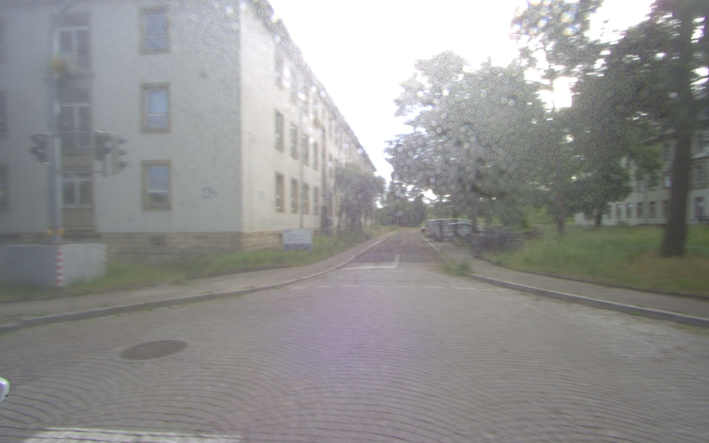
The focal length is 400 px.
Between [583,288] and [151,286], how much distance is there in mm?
10102

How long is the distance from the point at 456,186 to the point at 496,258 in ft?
35.3

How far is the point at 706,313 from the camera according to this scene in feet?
21.8

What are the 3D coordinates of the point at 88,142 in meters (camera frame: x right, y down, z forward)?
(-14.27, -4.08, 21.89)

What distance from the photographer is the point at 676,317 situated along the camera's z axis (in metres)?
6.48

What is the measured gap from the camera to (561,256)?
12.6 m

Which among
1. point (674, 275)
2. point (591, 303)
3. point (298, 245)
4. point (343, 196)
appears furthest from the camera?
point (343, 196)

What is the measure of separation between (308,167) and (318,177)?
3318 mm

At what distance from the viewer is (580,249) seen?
44.2ft

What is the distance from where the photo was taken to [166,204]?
19071 millimetres

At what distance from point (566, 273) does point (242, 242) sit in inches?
524

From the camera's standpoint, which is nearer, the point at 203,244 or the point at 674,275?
the point at 674,275

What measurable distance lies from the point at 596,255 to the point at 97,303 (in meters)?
13.7

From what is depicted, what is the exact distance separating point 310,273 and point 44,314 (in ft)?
22.7

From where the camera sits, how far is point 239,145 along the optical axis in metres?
18.4

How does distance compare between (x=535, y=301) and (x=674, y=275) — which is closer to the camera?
(x=535, y=301)

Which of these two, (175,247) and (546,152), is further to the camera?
(175,247)

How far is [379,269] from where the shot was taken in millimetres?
13470

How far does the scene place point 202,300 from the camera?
8764 millimetres

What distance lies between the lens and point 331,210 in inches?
1529

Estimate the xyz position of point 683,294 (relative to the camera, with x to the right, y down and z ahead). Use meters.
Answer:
(6.54, 1.39, 7.80)

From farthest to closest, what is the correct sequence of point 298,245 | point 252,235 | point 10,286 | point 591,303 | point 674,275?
point 252,235 → point 298,245 → point 674,275 → point 10,286 → point 591,303

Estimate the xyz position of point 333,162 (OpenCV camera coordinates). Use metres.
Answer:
(-2.04, -5.54, 39.50)
